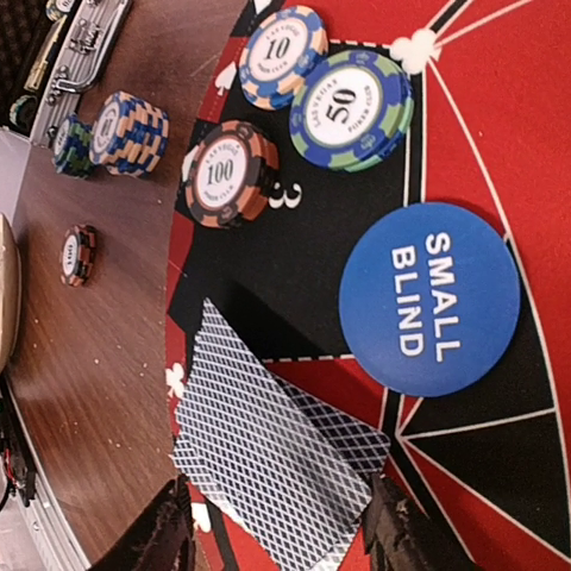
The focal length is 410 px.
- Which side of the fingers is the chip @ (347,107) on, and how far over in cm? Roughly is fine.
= 2 to the right
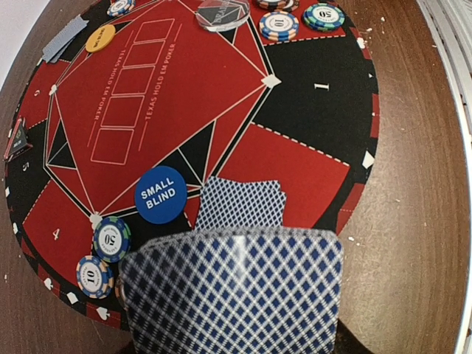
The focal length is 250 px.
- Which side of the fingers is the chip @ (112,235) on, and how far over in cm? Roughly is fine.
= 11 to the left
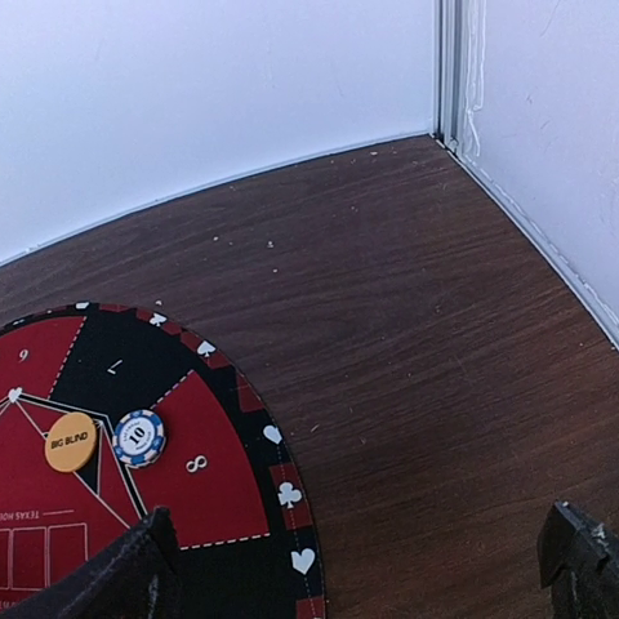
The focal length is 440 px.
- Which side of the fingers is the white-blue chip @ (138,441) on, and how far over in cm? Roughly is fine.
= 15 to the left
